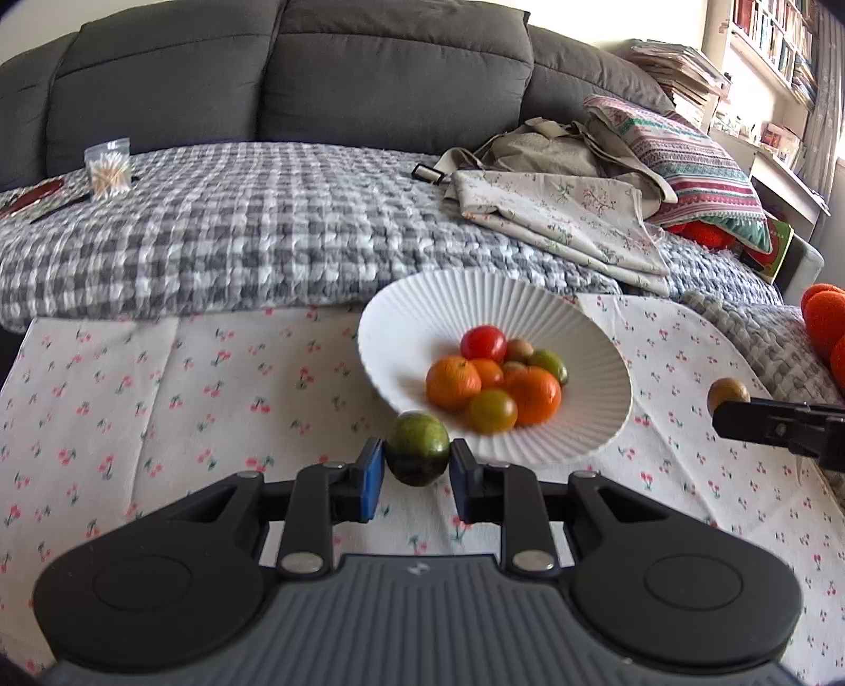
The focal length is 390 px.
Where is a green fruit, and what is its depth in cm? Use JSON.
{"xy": [416, 448], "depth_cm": 14.1}
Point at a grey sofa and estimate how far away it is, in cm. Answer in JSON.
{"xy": [369, 69], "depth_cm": 65.6}
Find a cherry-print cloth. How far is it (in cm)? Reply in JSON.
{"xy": [158, 390], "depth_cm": 25.5}
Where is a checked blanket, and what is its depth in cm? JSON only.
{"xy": [237, 232], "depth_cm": 34.0}
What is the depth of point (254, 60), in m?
0.615
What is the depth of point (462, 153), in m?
0.658
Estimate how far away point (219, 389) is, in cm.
26.7
